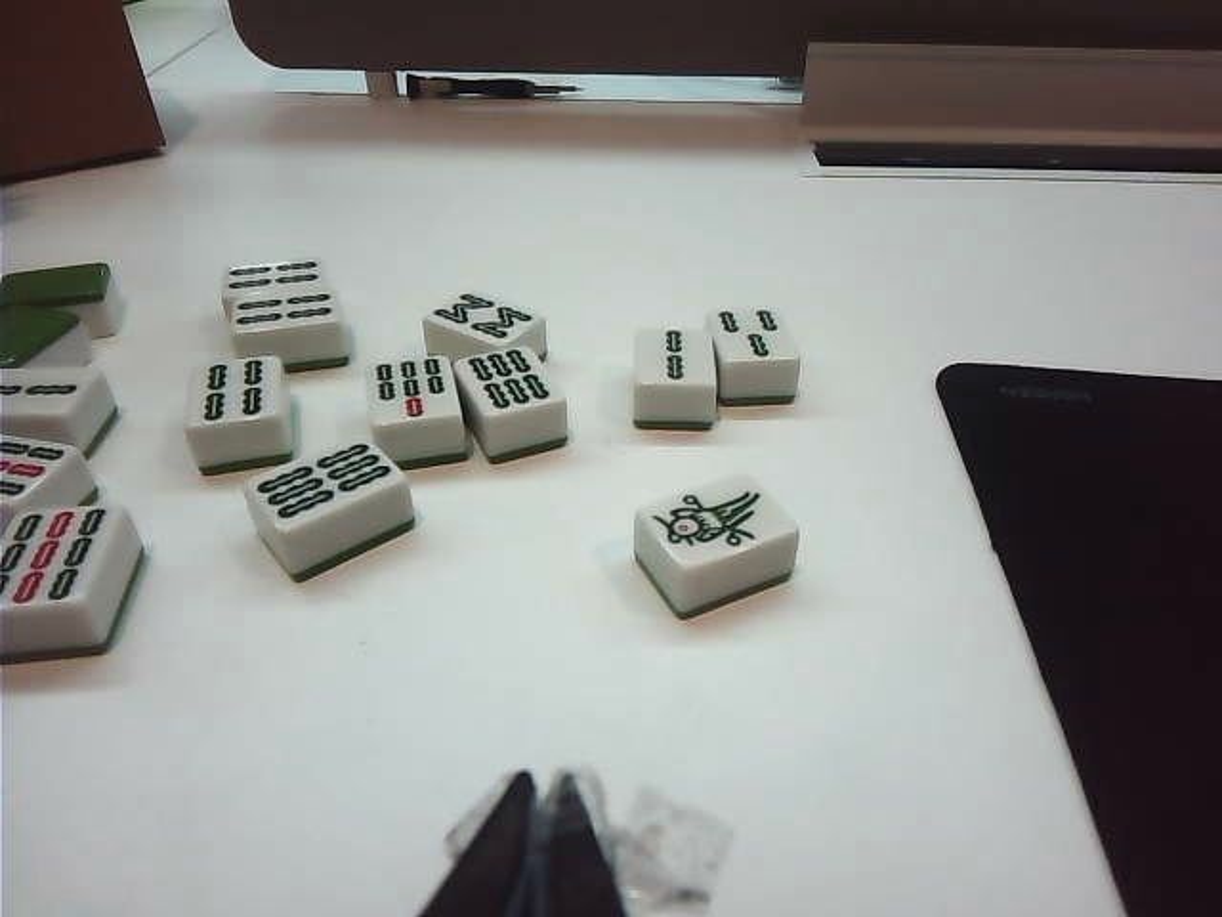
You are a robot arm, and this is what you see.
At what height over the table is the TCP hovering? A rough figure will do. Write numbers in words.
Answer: Eleven centimetres
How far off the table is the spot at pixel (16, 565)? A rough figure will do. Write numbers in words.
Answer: Two centimetres
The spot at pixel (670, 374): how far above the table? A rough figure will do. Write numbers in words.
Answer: Two centimetres
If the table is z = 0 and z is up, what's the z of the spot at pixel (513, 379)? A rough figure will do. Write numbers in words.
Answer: Two centimetres
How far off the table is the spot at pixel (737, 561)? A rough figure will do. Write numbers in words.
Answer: Two centimetres
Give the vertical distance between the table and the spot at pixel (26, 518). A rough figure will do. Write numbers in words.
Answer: Two centimetres
